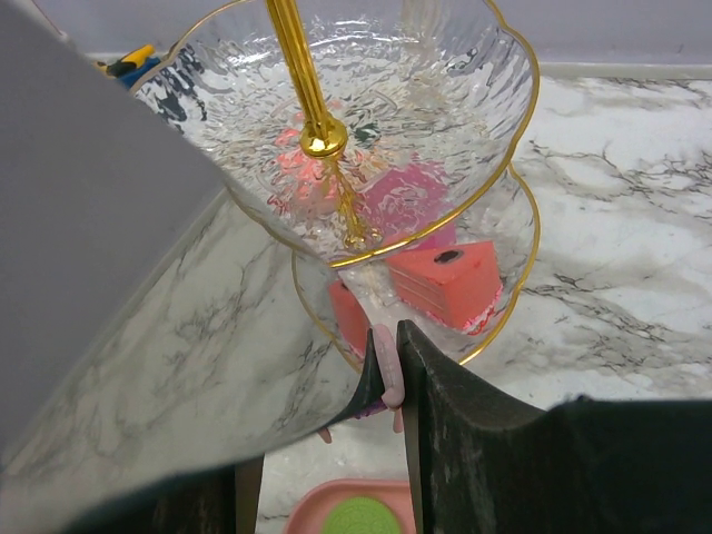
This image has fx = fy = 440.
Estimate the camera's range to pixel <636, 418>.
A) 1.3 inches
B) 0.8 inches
A)
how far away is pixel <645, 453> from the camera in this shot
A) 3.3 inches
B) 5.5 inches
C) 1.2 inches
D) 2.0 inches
C)
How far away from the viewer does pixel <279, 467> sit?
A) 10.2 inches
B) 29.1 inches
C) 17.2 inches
A)
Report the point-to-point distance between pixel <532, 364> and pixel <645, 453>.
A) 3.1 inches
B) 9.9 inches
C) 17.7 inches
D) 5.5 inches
B)
